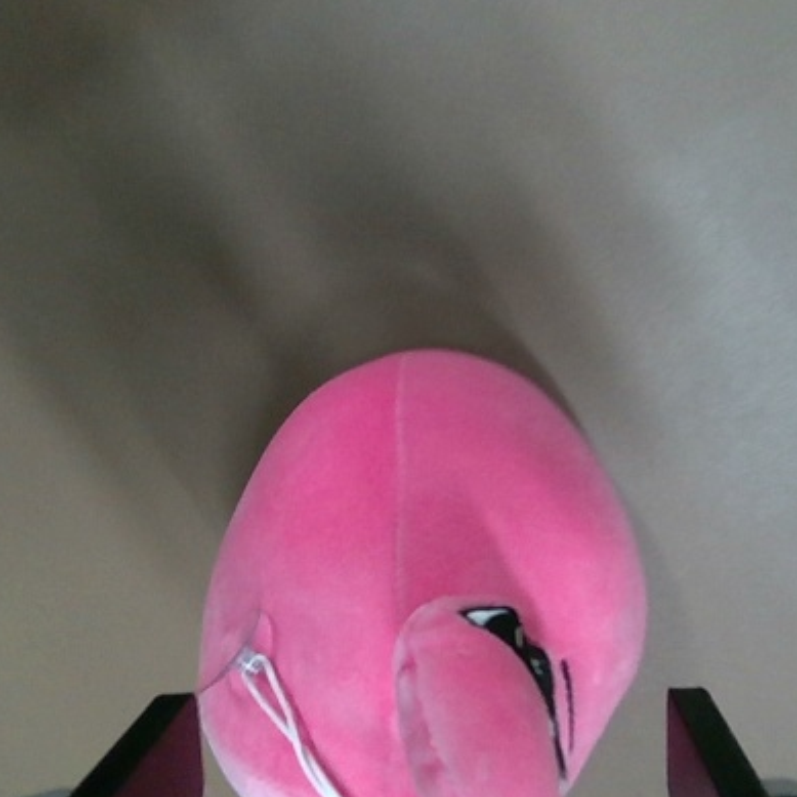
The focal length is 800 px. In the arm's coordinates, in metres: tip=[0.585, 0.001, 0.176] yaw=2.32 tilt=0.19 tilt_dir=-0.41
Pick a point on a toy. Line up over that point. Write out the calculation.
Toy: at (425, 615)
Where the gripper would land: (434, 703)
Offset right in the image ≈ -0.005 m
Offset up in the image ≈ 0.015 m
Image right, in the arm's axes = (cos(yaw), sin(yaw)) = (cos(2.32), sin(2.32)) = (-0.681, 0.732)
Image up, in the arm's axes = (-sin(yaw), cos(yaw)) = (-0.732, -0.681)
Move = offset right × image right + offset up × image up = -0.005 × (-0.681, 0.732) + 0.015 × (-0.732, -0.681) = (-0.008, -0.014) m
New position = tip + move = (0.585, 0.001) + (-0.008, -0.014) = (0.577, -0.013) m
Distance to move = √((-0.008)² + (-0.014)²) = 0.016 m
Lined up before the move (within 0.02 m)? 0.016 < 0.02, so yes
